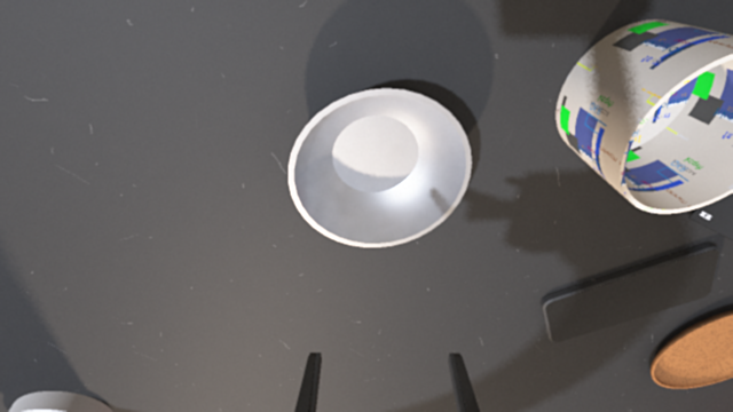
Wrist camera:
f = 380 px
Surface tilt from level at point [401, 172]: 0 deg
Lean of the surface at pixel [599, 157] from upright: 1 deg
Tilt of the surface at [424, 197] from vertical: 39 deg
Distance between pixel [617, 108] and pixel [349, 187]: 151 mm
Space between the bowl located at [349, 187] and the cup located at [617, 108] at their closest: 62 mm
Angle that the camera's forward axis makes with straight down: 36 deg
